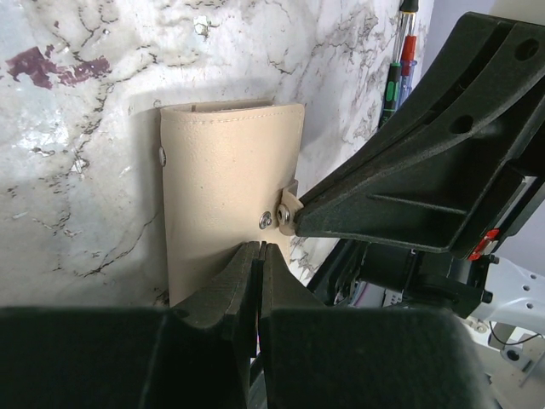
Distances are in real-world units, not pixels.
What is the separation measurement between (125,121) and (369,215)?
111 mm

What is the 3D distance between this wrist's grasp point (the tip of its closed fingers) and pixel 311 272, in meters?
0.168

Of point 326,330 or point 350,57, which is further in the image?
point 350,57

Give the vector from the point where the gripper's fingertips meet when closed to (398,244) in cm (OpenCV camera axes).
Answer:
(6.7, -0.1, 1.6)

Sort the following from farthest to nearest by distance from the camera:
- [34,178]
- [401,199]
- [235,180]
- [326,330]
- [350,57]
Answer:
[350,57], [401,199], [235,180], [34,178], [326,330]

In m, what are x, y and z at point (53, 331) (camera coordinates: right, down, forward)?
(-0.022, 0.012, 0.032)

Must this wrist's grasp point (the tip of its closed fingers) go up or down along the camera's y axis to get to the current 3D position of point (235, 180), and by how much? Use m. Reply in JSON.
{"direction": "up", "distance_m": 0.030}

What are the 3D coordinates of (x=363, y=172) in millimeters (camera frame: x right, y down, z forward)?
(38, -16, 146)

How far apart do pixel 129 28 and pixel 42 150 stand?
44mm

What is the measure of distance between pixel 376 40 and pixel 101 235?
0.296 meters

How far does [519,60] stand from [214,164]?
121mm

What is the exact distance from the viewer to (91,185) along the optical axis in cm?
10.0

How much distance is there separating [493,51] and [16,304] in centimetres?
19.1

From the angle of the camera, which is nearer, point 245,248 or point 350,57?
point 245,248

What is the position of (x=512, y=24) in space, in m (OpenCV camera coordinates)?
(0.095, -0.074, 0.133)

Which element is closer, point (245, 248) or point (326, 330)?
point (326, 330)

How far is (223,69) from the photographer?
0.137 m

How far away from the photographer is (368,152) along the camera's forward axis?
0.151 m

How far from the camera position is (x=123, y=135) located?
105 mm

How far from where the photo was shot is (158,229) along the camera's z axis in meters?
0.129

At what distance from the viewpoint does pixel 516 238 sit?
0.597 metres

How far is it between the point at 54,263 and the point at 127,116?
49 millimetres

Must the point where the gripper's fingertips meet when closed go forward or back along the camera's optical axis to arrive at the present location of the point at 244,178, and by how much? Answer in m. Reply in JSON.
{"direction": "back", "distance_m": 0.018}

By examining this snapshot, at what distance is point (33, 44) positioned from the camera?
0.078 m

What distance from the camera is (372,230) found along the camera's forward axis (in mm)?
164

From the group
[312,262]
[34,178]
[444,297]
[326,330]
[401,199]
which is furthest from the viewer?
[444,297]

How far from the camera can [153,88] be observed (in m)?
0.110
